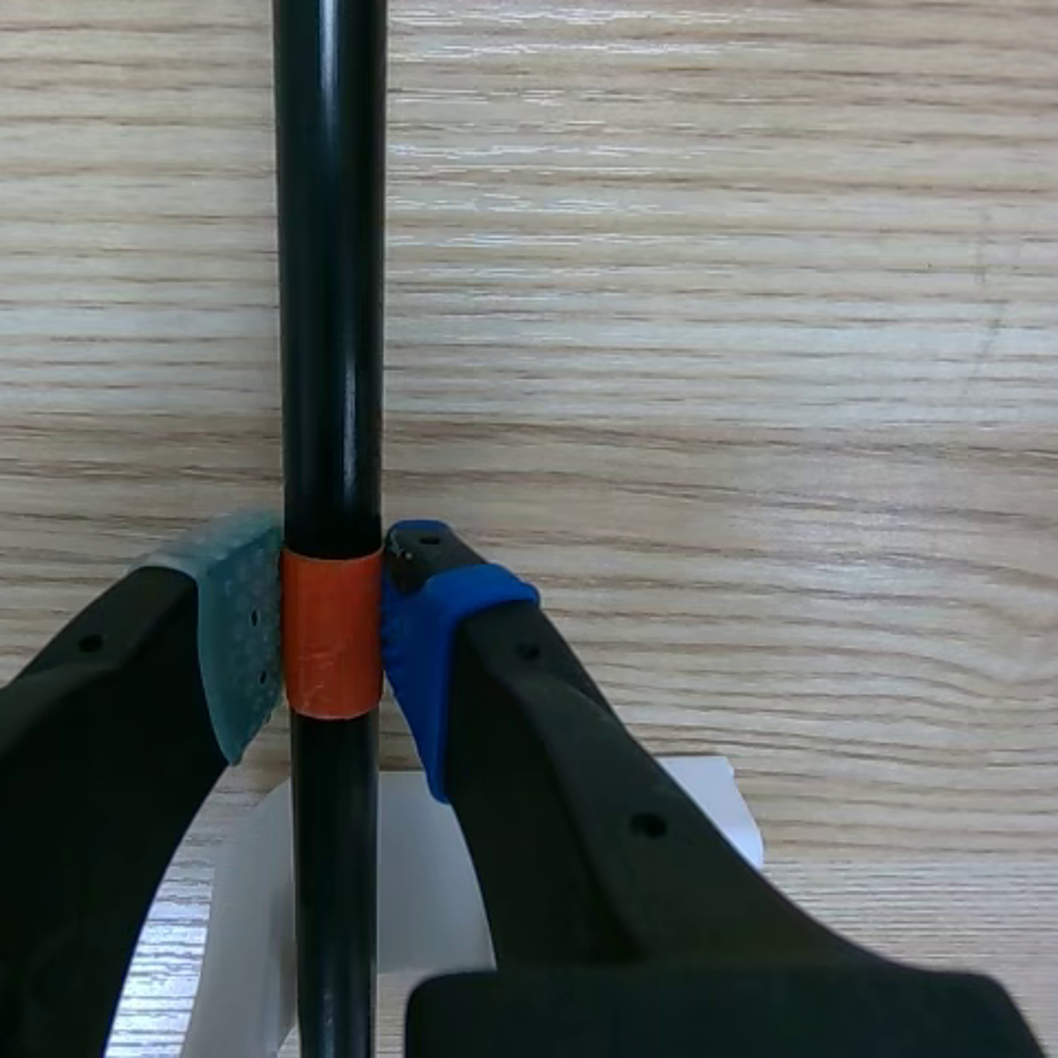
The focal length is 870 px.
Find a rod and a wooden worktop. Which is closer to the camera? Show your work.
Rod: pixel (331, 265), depth ≈ 9.2 cm
Wooden worktop: pixel (757, 331), depth ≈ 11.7 cm
Compare the depths: 9.2 < 11.7
Closer: rod
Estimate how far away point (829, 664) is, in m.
0.139
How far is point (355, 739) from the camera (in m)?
0.111
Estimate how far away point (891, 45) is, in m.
0.103
